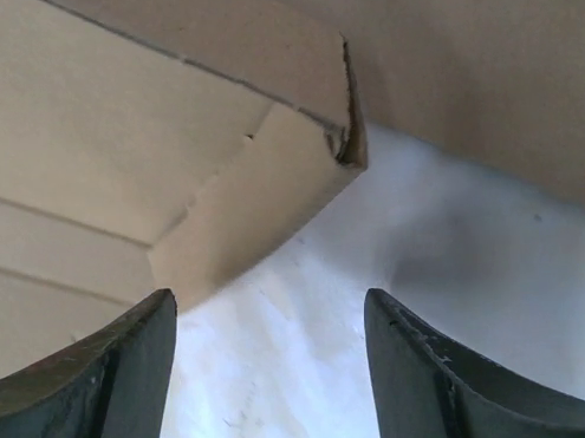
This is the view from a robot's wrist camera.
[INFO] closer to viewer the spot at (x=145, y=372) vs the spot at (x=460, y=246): The spot at (x=145, y=372).
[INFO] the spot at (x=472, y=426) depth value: 6.8 cm.
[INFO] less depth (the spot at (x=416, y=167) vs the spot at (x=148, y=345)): The spot at (x=148, y=345).
